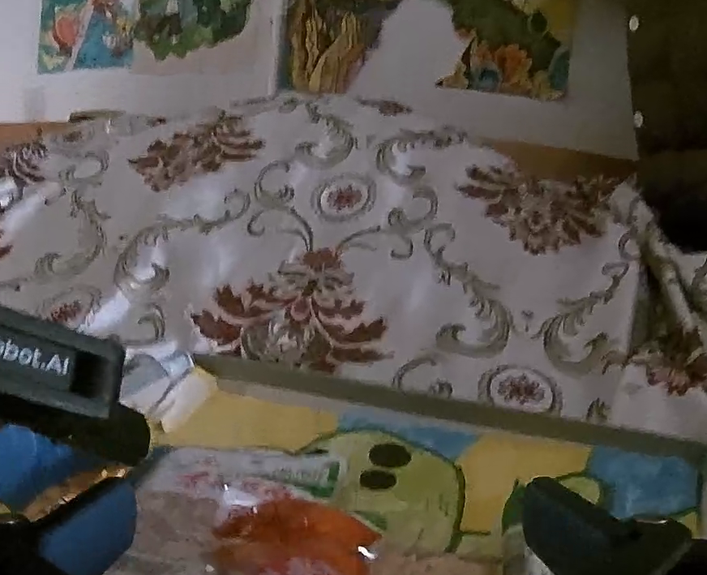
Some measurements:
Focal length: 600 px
the depth at the point at (327,452)? Answer in cm. Roughly is fine. Don't use digits.
=> thirty-five centimetres
which is nearer, the point at (310,12) or the point at (167,382)
=> the point at (167,382)
What's the range from the camera to the point at (591,274)? Answer in cm. Roughly is fine. Don't use digits.
=> fifty-six centimetres
Is the distance from the camera to the point at (578,17) greater than the distance to the point at (509,346)?
=> yes
Estimate the true distance between the point at (578,17) and the point at (327,452). Answer in cm. Roughly is fine. Don't use digits.
=> ninety-seven centimetres
how far between the point at (310,12) and the point at (167,382)
Answer in cm. Roughly is fine. Don't use digits.
=> eighty-eight centimetres
